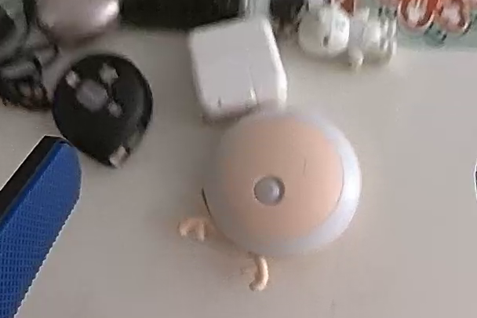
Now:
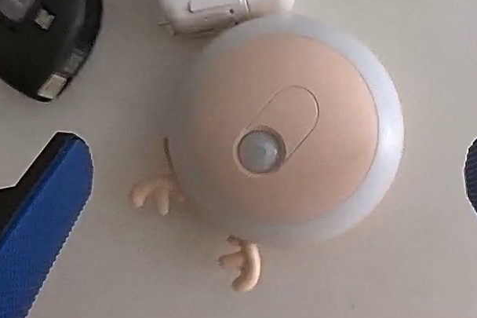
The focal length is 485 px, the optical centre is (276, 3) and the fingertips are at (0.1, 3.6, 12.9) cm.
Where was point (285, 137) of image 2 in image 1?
[284, 180]
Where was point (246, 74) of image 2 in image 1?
[258, 143]
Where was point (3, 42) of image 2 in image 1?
[79, 124]
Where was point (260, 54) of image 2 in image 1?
[267, 129]
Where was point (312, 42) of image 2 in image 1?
[301, 122]
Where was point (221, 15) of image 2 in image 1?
[240, 108]
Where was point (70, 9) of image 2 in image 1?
[133, 102]
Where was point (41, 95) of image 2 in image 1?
[110, 162]
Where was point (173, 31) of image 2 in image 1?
[204, 120]
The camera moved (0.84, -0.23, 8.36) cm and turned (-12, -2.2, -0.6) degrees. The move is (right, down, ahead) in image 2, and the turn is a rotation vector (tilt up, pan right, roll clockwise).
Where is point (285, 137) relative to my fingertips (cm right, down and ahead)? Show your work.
Same point in image 1: (284, 180)
Lens distortion: too large to triangulate
Depth by eye ≈ 12.8 cm
Right of the camera = (x − centre x) × depth ÷ focal length = (285 − 276) × 12.8 ÷ 485 = 0.2 cm
Down from the camera = (y − centre y) × depth ÷ focal length = (137 − 3) × 12.8 ÷ 485 = 3.5 cm
From the fingertips = (right, down, depth) − fingertips = (0.2, 3.5, 12.8) − (0.1, 3.6, 12.9) = (0.1, -0.1, -0.1) cm
If I closed now, would that point be between the fingertips? yes
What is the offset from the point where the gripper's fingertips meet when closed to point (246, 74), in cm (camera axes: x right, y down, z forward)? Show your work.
Same point in image 1: (258, 143)
Lens distortion: too large to triangulate
Depth by eye ≈ 13.7 cm
Right of the camera = (x − centre x) × depth ÷ focal length = (246 − 276) × 13.7 ÷ 485 = -0.8 cm
Down from the camera = (y − centre y) × depth ÷ focal length = (74 − 3) × 13.7 ÷ 485 = 2.0 cm
From the fingertips = (right, down, depth) − fingertips = (-0.8, 2.0, 13.7) − (0.1, 3.6, 12.9) = (-0.9, -1.6, 0.8) cm
If I closed now, would that point be between the fingertips? maybe
